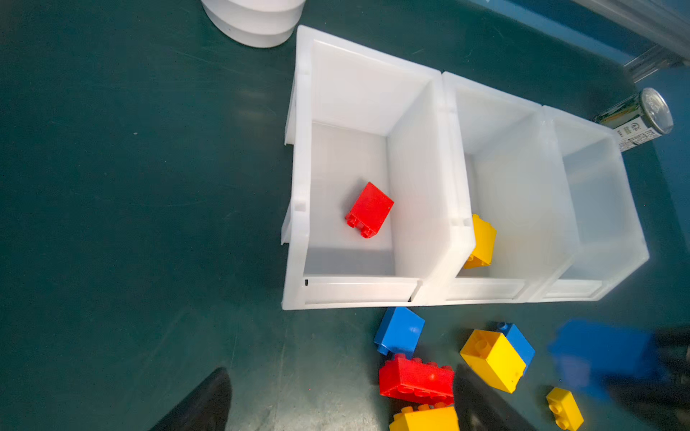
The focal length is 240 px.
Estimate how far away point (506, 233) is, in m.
0.249
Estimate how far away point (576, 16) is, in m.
0.414
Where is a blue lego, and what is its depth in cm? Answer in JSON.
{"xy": [396, 338], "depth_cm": 20.9}
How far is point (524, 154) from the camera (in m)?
0.235
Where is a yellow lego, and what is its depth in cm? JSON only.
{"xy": [490, 355], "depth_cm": 22.0}
